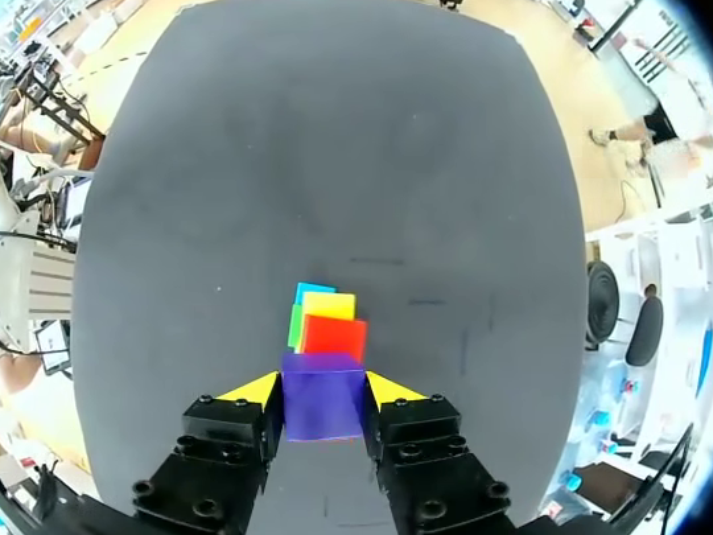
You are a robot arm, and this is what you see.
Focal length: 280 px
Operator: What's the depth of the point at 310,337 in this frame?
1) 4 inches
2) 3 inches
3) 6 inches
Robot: 3) 6 inches
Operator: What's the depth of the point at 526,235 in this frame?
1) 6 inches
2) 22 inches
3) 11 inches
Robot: 3) 11 inches
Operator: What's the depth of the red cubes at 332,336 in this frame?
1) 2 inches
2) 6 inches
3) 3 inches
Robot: 2) 6 inches
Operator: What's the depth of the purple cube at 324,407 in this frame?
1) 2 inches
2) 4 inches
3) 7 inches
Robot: 2) 4 inches
